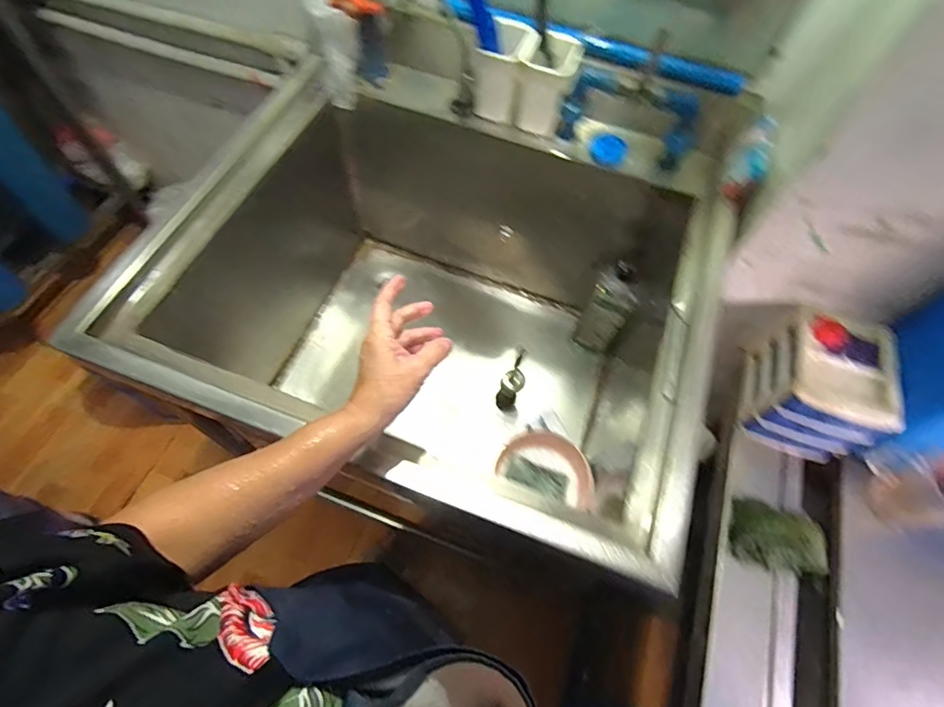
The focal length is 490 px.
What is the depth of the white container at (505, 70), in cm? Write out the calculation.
Edges: (515, 20), (482, 118)
True size ≈ 16.1 cm
Size in the image = sqrt((515 - 482)^2 + (118 - 20)^2) = 103 px
Distance from the camera = focal length * true size / size in the image = 490 * 16.1 / 103 = 76.6 cm
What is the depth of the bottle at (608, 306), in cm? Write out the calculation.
Edges: (630, 263), (588, 351)
True size ≈ 18.6 cm
Size in the image = sqrt((630 - 588)^2 + (351 - 263)^2) = 98 px
Distance from the camera = focal length * true size / size in the image = 490 * 18.6 / 98 = 93.0 cm
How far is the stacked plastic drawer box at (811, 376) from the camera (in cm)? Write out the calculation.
Edges: (741, 400), (903, 400)
True size ≈ 24.9 cm
Size in the image = 903 - 741 = 162 px
Distance from the camera = focal length * true size / size in the image = 490 * 24.9 / 162 = 75.3 cm
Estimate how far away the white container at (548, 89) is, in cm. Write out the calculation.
Edges: (560, 32), (528, 133)
True size ≈ 16.1 cm
Size in the image = sqrt((560 - 528)^2 + (133 - 32)^2) = 106 px
Distance from the camera = focal length * true size / size in the image = 490 * 16.1 / 106 = 74.4 cm
